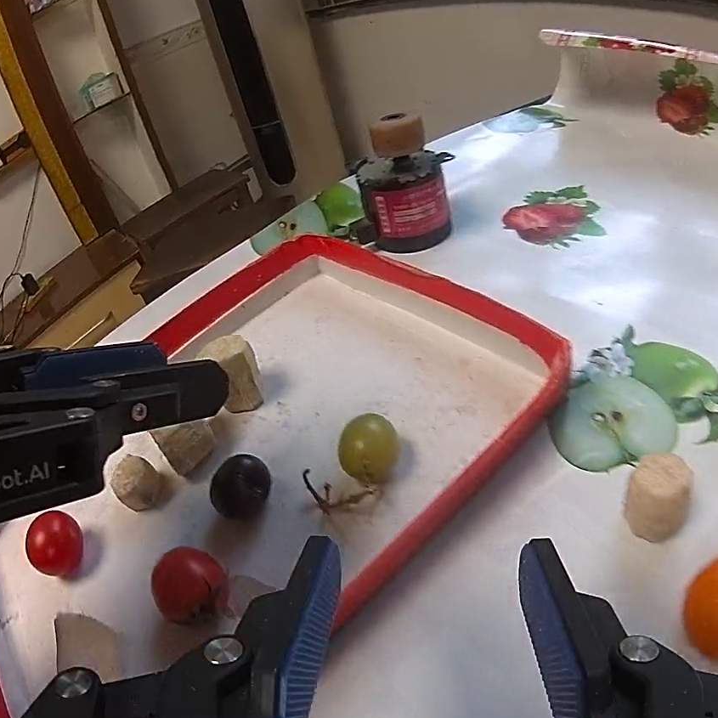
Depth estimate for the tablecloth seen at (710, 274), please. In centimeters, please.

27.6cm

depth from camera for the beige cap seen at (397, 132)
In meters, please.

0.281m

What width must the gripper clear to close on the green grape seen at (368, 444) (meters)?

0.025m

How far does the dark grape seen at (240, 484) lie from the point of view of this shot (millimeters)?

206mm

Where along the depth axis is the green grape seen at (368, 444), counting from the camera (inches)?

8.2in

